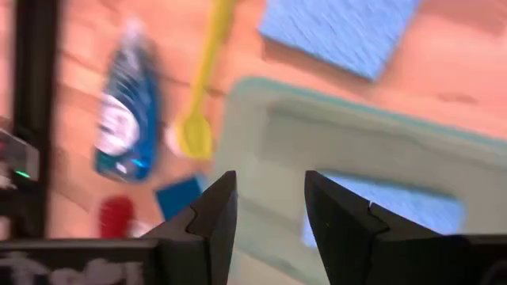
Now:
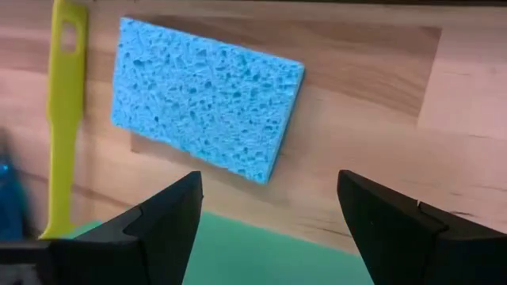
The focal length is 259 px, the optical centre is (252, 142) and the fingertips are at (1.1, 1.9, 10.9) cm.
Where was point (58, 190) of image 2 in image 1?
[198, 91]
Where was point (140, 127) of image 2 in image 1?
[281, 33]
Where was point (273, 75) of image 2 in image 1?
out of view
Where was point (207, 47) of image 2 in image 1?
out of view
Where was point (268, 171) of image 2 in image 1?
[382, 70]
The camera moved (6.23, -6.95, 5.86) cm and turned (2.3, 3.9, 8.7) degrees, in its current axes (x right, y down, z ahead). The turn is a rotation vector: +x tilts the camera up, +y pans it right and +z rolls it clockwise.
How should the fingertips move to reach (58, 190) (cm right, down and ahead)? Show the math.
In image 1: (198, 91)
Lens distortion: small
With the camera's turn undone = (198, 91) rotated by (-2.3, -3.9, -8.7) degrees = (173, 111)
Disparity in x = 173 − 58 = 115 px
Pixels from centre = 173 − 252 = -79 px
Depth = (focal length × move right − pixels from centre × move ahead) ÷ disparity = (259 × 6.23 − (-79) × 5.86) ÷ 115 = (1613.57 − (-462.94)) ÷ 115 = 2076.51 ÷ 115 = 18.1 cm
Right of the camera ≈ -13.8 cm
Down from the camera ≈ 3.4 cm
Offset = (right, down, depth) − fingertips = (-13.8, 3.4, 18.1) − (1.1, 1.9, 10.9) = (-14.9, 1.5, 7.2) cm
Between the fingers? no
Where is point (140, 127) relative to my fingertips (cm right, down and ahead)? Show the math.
In image 1: (281, 33)
Lens distortion: small
With the camera's turn undone = (281, 33) rotated by (-2.3, -3.9, -8.7) degrees = (247, 44)
Disparity in x = 247 − 140 = 107 px
Pixels from centre = 247 − 252 = -5 px
Depth = (focal length × move right − pixels from centre × move ahead) ÷ disparity = (259 × 6.23 − (-5) × 5.86) ÷ 107 = (1613.57 − (-29.3)) ÷ 107 = 1642.87 ÷ 107 = 15.4 cm
Right of the camera = (x − centre x) × depth ÷ focal length = (140 − 252) × 15.4 ÷ 259 = -6.7 cm
Down from the camera = (y − centre y) × depth ÷ focal length = (127 − 142) × 15.4 ÷ 259 = -0.9 cm
Offset = (right, down, depth) − fingertips = (-6.7, -0.9, 15.4) − (1.1, 1.9, 10.9) = (-7.8, -2.8, 4.5) cm
Between the fingers? no
